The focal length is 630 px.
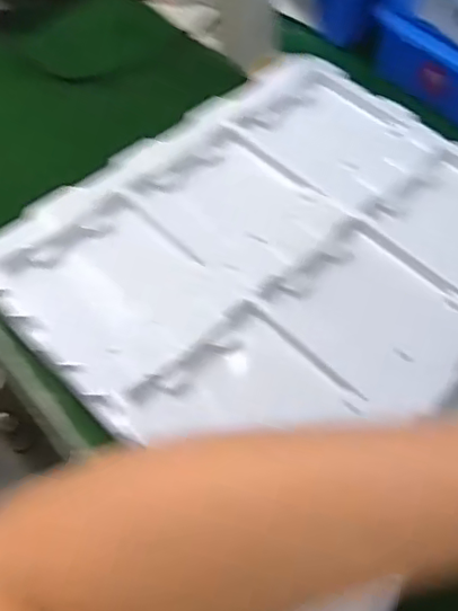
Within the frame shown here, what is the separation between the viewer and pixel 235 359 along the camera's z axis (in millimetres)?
382

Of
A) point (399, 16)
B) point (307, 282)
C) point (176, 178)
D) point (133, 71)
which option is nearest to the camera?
point (307, 282)

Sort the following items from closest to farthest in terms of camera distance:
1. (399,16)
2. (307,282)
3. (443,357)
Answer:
1. (443,357)
2. (307,282)
3. (399,16)

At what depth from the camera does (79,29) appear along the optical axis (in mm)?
638

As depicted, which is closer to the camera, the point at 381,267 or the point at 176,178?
the point at 381,267

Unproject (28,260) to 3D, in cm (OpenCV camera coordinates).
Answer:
(-12.9, -2.9, 43.1)

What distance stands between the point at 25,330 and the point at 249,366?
0.137 metres

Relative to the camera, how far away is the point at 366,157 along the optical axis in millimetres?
473

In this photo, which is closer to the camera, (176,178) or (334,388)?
(334,388)

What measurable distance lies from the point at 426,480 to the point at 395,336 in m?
0.171

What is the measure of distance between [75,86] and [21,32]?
0.111 m

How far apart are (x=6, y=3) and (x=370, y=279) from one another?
0.455 metres

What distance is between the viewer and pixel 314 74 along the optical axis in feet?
1.744

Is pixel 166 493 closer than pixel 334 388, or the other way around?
pixel 166 493

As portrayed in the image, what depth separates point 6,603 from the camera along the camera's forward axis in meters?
0.212

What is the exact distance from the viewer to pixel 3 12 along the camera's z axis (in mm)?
622

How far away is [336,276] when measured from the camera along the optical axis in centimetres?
41.0

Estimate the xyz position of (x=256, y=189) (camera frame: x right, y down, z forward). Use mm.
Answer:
(21, -84, 461)

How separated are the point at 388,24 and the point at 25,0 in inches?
13.68

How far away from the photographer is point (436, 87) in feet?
1.745

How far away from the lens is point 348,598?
0.994 feet

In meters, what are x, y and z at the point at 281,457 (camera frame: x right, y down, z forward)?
(0.020, 0.059, 0.243)

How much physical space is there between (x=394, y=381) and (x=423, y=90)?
30.0 cm
